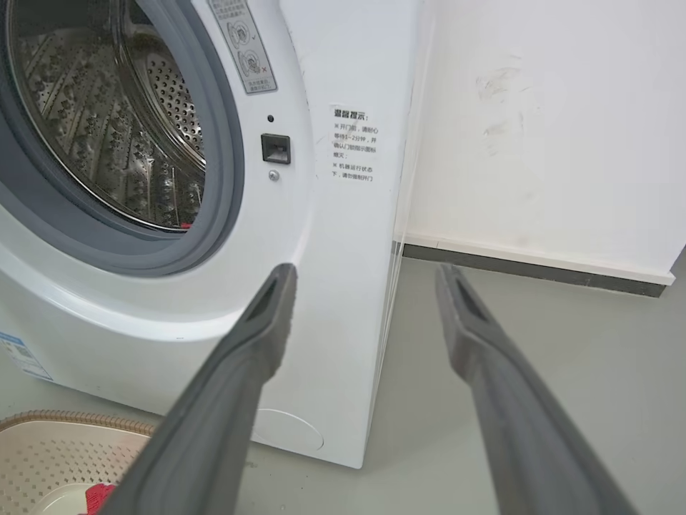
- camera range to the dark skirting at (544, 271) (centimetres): 90.4
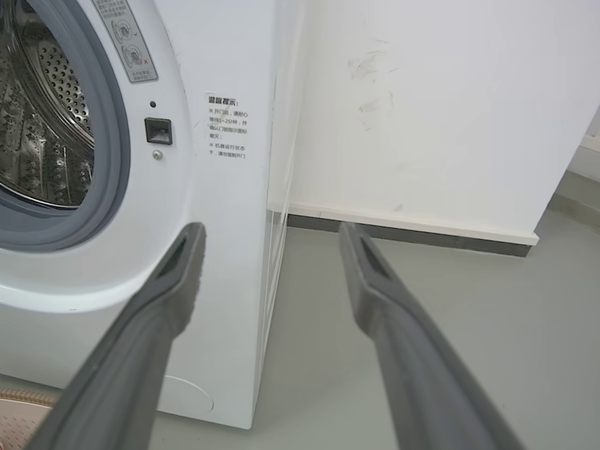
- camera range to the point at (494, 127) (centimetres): 82.3
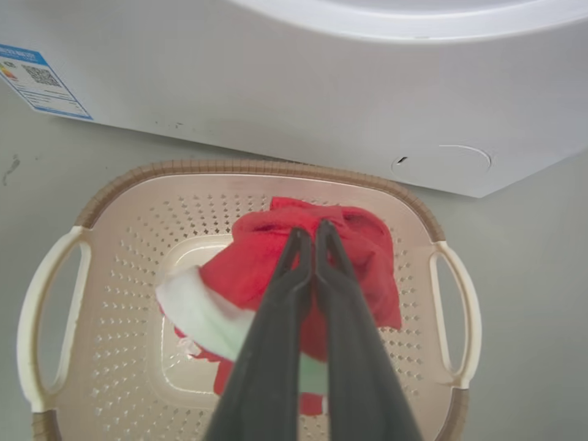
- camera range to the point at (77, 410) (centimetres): 21.4
